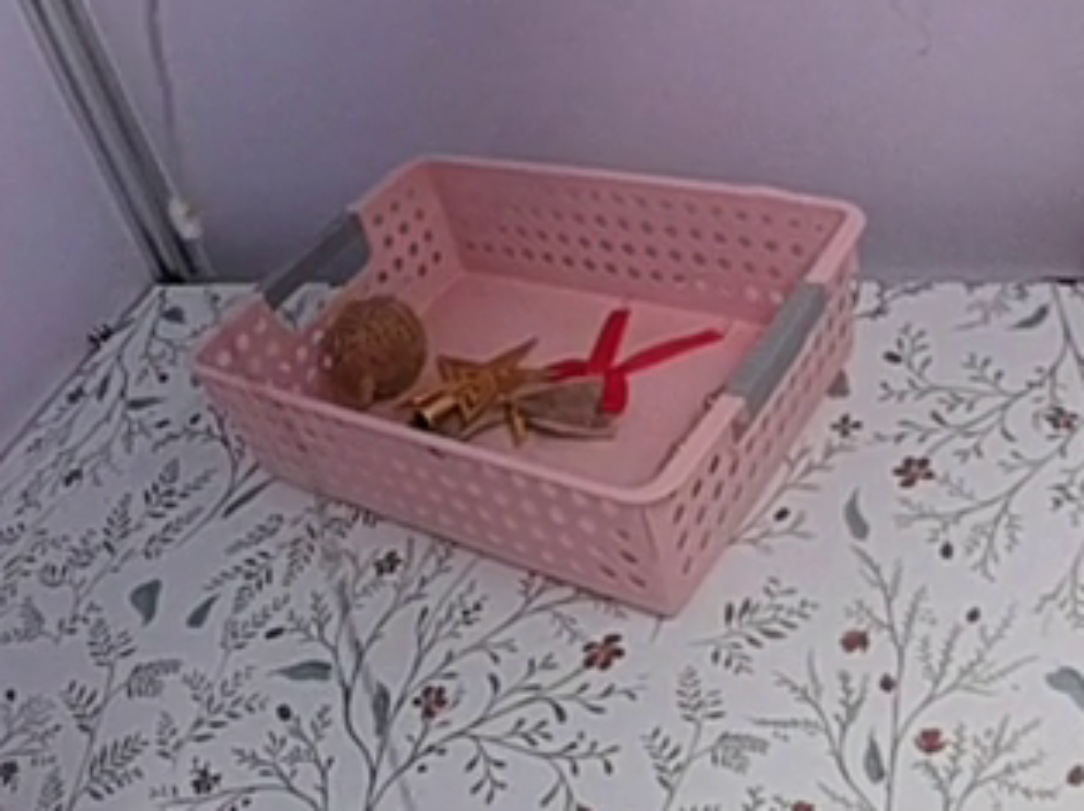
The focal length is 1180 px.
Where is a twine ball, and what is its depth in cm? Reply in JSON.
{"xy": [374, 343], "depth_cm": 63.5}
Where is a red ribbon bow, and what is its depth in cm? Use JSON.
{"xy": [602, 364], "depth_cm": 62.7}
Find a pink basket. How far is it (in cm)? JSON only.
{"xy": [512, 257], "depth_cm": 70.7}
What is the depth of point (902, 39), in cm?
59.5
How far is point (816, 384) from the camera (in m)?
0.55
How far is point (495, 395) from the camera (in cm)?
62.0
